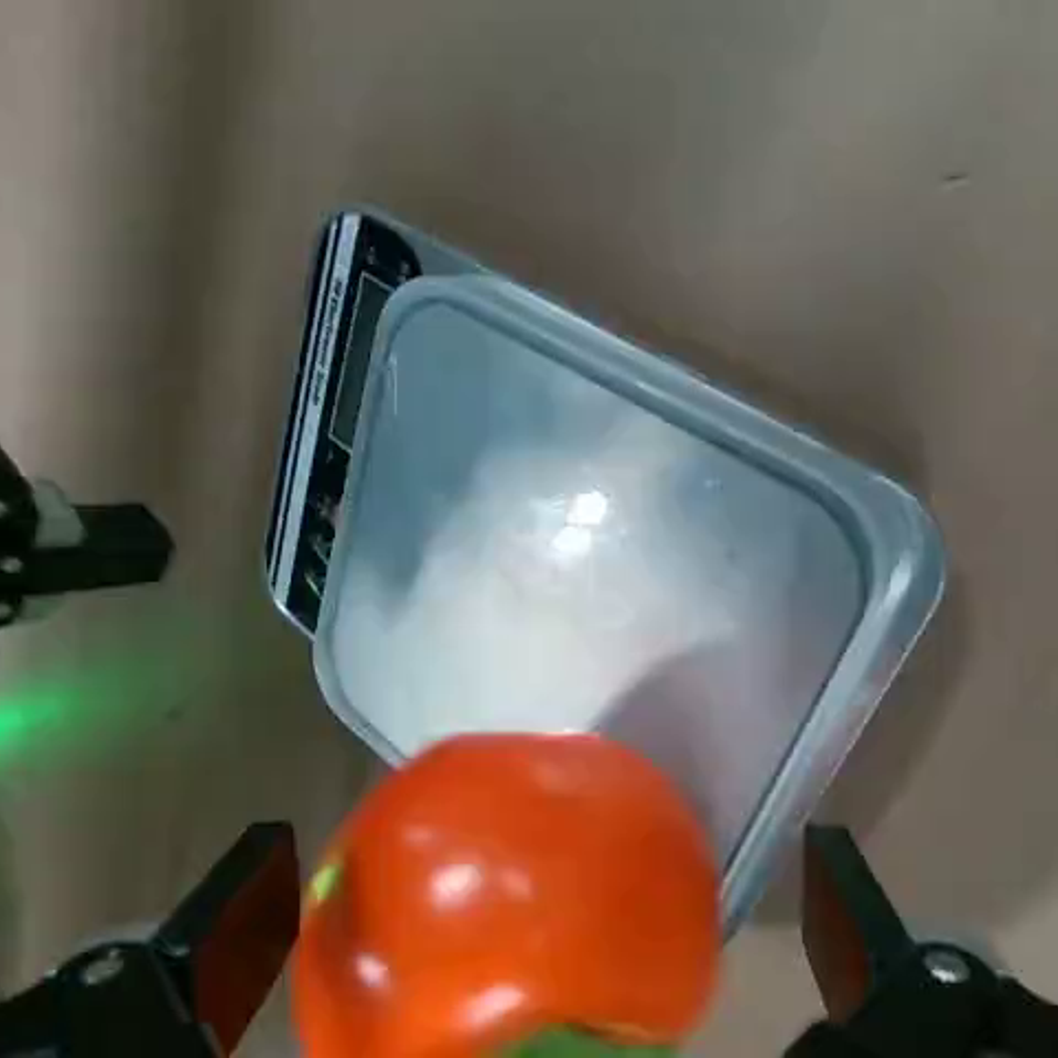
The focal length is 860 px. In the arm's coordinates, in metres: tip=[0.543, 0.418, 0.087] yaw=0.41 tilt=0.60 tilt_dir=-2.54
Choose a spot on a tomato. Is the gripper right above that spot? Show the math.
Tomato: at (499, 902)
Spot straight below the gripper: (555, 831)
Error right in the picture: about -0.001 m
Error up in the picture: about -0.006 m
Picture right, in the arm's axes = (cos(yaw), sin(yaw)) = (cos(0.41), sin(0.41)) = (0.917, 0.399)
Picture up, in the arm's axes = (-sin(yaw), cos(yaw)) = (-0.399, 0.917)
Move = error right * picture right + error up * picture up = -0.001 * (0.917, 0.399) + (-0.006) * (-0.399, 0.917) = (0.001, -0.006) m
New position = tip + move = (0.543, 0.418) + (0.001, -0.006) = (0.544, 0.412) m
Distance to move = sqrt(0.001^2 + (-0.006)^2) = 0.006 m
Lined up (within 0.02 m)? 0.006 < 0.02, so yes
